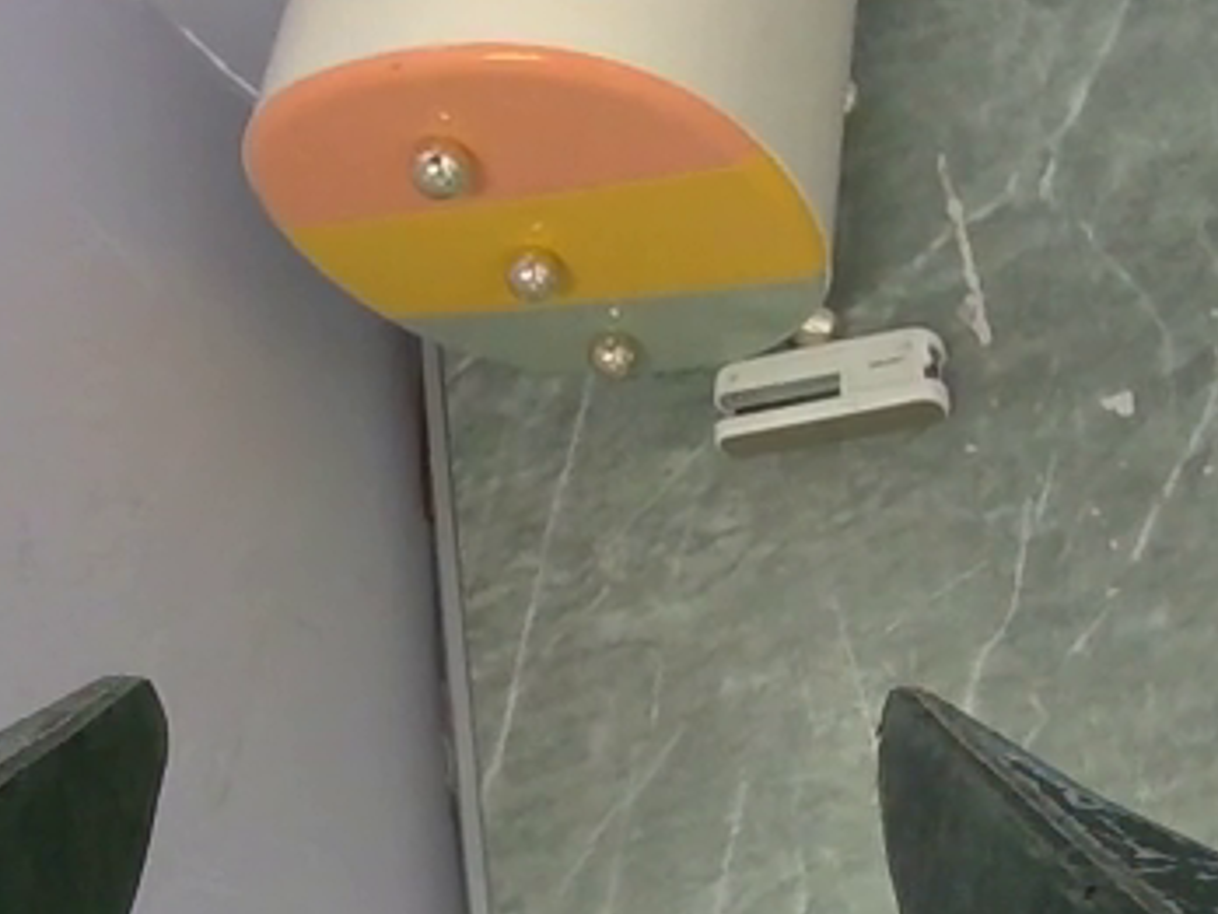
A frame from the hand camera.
To place the small white clip at the round box at (547,124), the robot would have to move it horizontally to the left in the image.
Considering only the image's vertical axis, the way the round box at (547,124) lies from the small white clip is up.
